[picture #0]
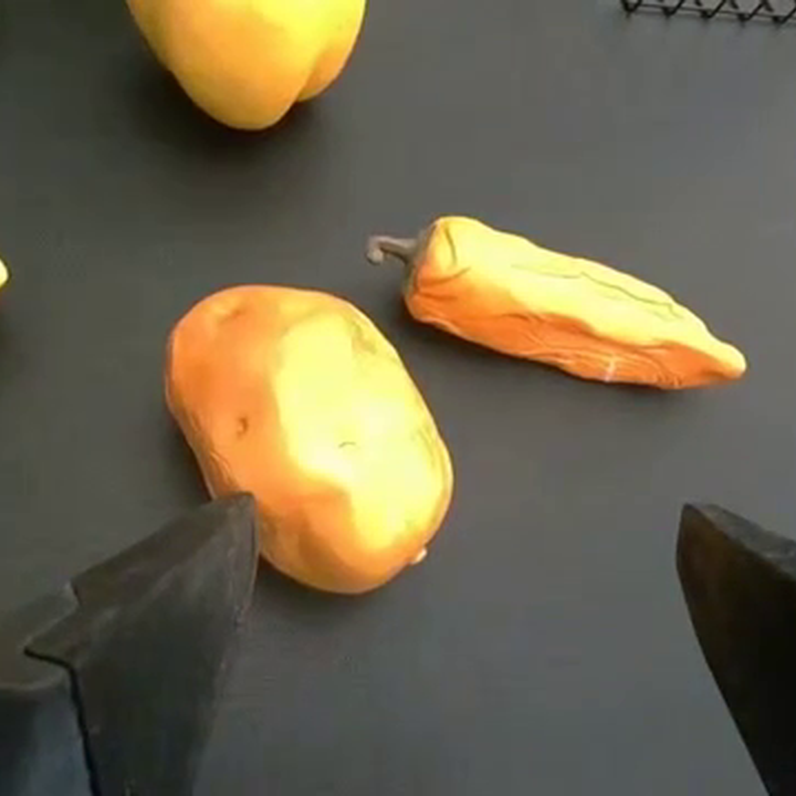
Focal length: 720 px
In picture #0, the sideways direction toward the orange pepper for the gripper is right.
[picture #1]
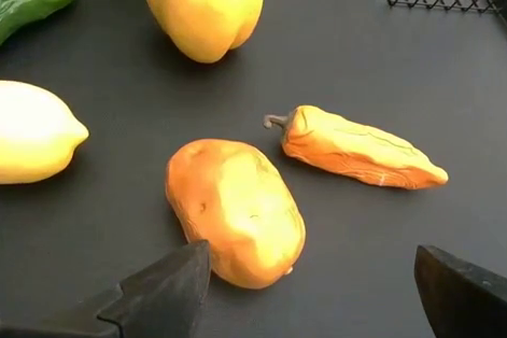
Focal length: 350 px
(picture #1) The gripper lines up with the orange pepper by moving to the right.
